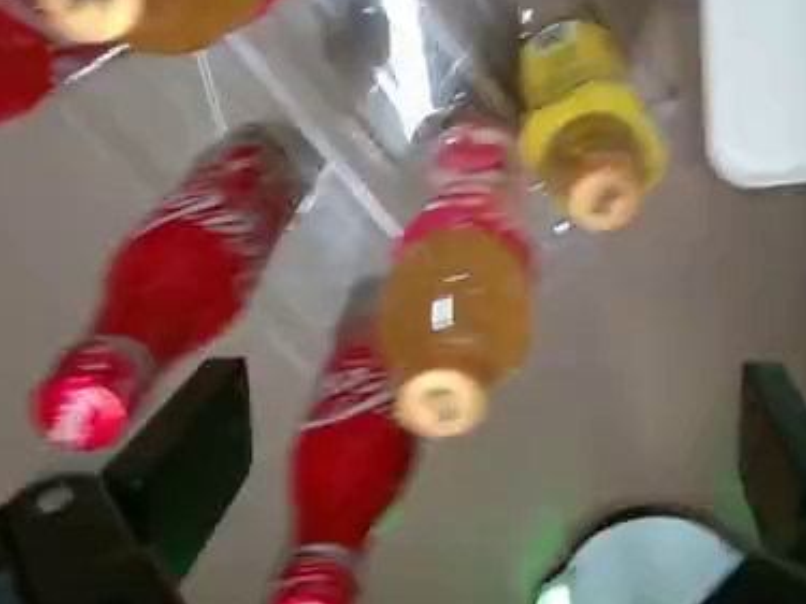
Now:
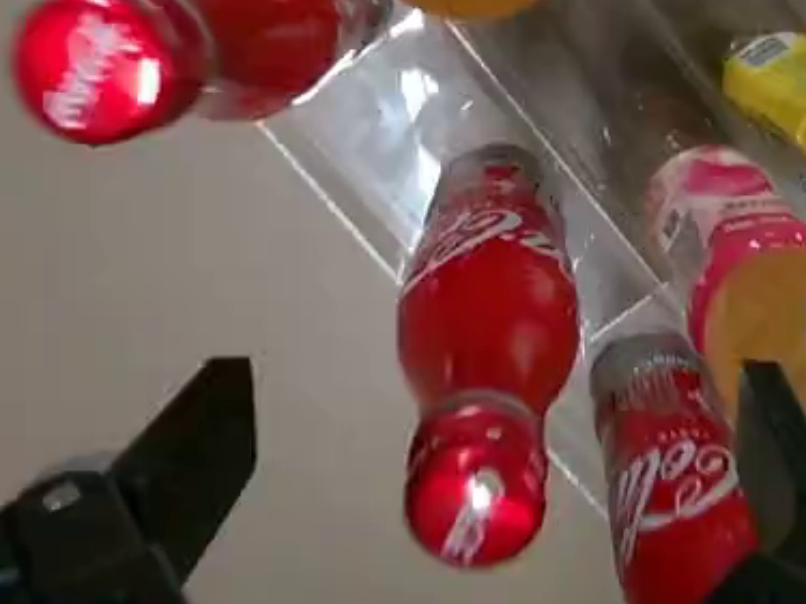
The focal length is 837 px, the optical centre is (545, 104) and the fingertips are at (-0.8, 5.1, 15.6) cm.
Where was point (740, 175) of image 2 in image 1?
[479, 154]
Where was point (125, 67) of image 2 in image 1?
out of view
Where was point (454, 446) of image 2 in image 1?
[73, 371]
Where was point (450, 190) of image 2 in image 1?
[202, 161]
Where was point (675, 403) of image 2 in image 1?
[364, 337]
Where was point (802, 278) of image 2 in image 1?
[451, 255]
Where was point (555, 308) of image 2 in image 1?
[205, 275]
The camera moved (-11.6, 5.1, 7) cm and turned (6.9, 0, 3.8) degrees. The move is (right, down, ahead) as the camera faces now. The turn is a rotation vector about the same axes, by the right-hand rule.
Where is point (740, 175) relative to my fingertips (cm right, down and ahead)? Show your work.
In image 1: (479, 154)
Lens distortion: small
Without the rotation = (479, 154) rotated by (-6.9, 0, -3.8) degrees = (485, 261)
Parallax in x = 485 − 740 = -255 px
Pixels from centre = 485 − 545 = -60 px
Depth = (focal length × move right − pixels from centre × move ahead) / parallax = (837 × (-11.6) − (-60) × 7) / (-255) = (-9709.2 − (-420)) / (-255) = -9289.2 / (-255) = 36.4 cm
Right of the camera = (x − centre x) × depth / focal length = (740 − 545) × 36.4 / 837 = 8.5 cm
Down from the camera = (y − centre y) × depth / focal length = (175 − 104) × 36.4 / 837 = 3.1 cm
From the fingertips = (right, down, depth) − fingertips = (8.5, 3.1, 36.4) − (-0.8, 5.1, 15.6) = (9.3, -2.0, 20.8) cm
If I closed now, would that point be between the fingertips? no
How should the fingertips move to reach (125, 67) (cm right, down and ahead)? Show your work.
In image 1: out of view, so can't triangulate
Depth by eye ≈ 13.9 cm
Right of the camera = (x − centre x) × depth / focal length = (125 − 545) × 13.9 / 837 = -7.0 cm
Down from the camera = (y − centre y) × depth / focal length = (67 − 104) × 13.9 / 837 = -0.6 cm
From the fingertips = (right, down, depth) − fingertips = (-7.0, -0.6, 13.9) − (-0.8, 5.1, 15.6) = (-6.2, -5.7, -1.7) cm
If I closed now, would that point be between the fingertips? no
